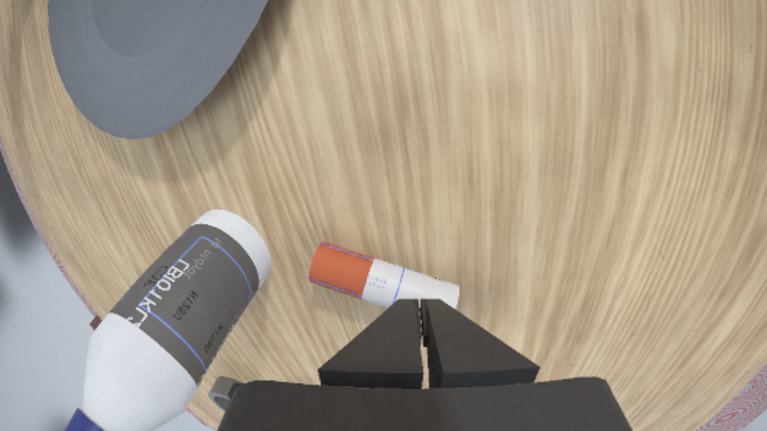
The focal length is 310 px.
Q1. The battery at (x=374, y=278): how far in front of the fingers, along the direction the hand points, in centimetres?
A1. 1.2

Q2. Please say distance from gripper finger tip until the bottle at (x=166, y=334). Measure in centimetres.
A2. 10.7

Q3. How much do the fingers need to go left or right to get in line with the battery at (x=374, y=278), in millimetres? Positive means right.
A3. -19

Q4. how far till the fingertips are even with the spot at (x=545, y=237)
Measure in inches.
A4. 0.5

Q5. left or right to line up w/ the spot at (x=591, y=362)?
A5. right

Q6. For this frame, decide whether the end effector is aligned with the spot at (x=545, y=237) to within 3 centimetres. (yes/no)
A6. No.

